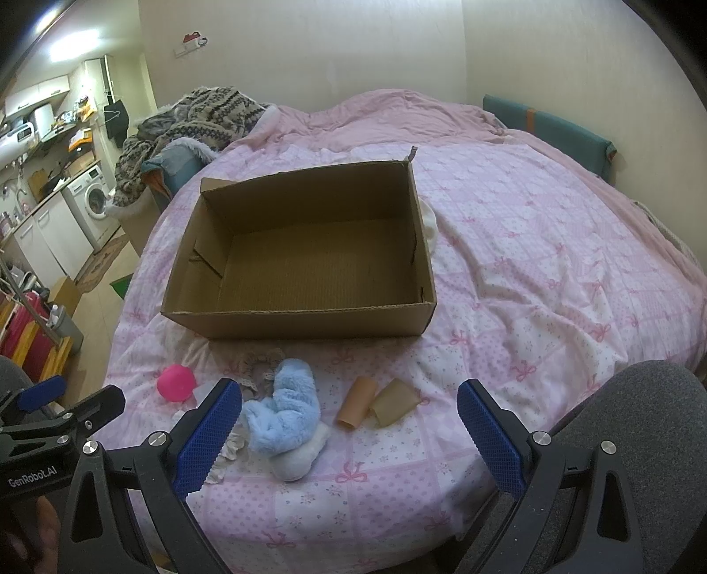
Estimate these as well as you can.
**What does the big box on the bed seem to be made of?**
It seems to be made of brown cardboard.

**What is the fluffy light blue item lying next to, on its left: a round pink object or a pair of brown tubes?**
The round pink object

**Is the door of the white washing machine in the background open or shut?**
The washing machine's door looks shut.

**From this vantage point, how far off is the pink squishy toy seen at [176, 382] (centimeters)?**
24.8

